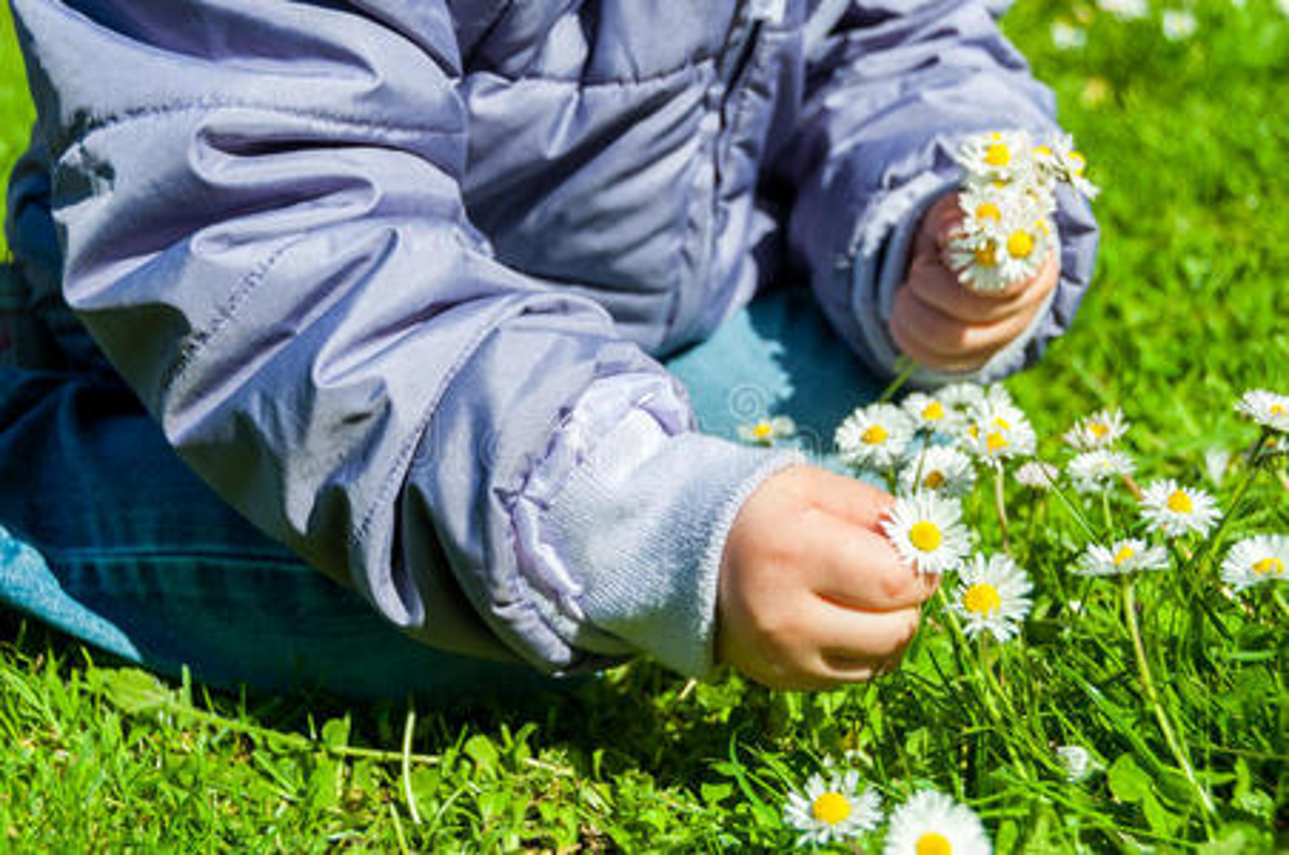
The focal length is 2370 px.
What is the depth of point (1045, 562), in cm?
76.5
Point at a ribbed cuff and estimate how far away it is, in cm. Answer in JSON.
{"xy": [657, 540], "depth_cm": 65.9}
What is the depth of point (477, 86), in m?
0.760
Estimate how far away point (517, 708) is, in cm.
76.9
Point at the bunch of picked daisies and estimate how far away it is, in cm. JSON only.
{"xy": [1010, 206], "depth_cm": 74.4}
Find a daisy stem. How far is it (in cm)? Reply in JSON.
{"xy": [1156, 699], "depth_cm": 64.0}
